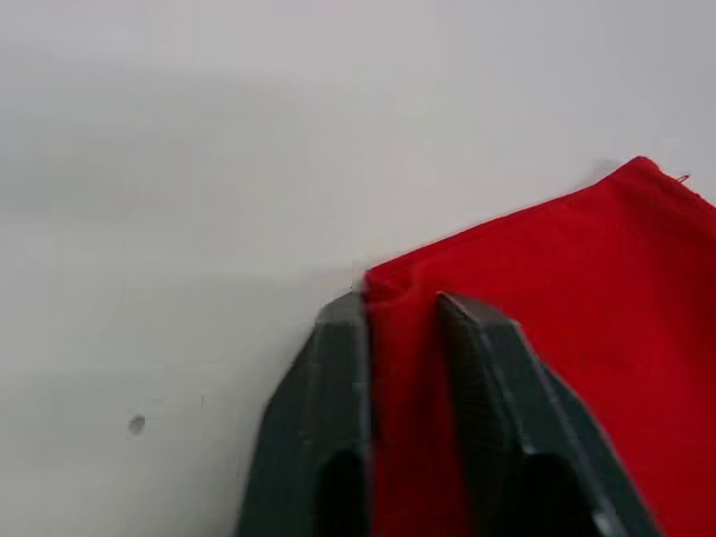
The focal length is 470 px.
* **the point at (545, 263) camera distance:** 11.1 centimetres
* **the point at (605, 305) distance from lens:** 11.2 centimetres
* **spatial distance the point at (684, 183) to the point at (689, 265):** 2.4 centimetres
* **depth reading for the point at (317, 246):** 10.3 centimetres
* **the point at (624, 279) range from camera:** 11.5 centimetres
